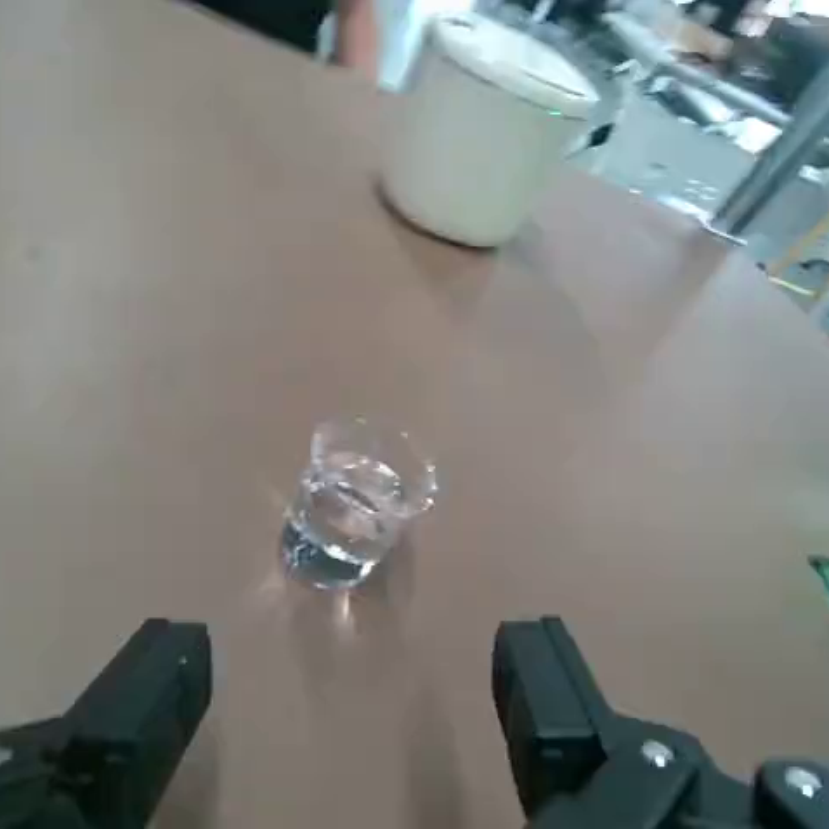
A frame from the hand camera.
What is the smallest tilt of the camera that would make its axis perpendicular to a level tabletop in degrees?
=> 52
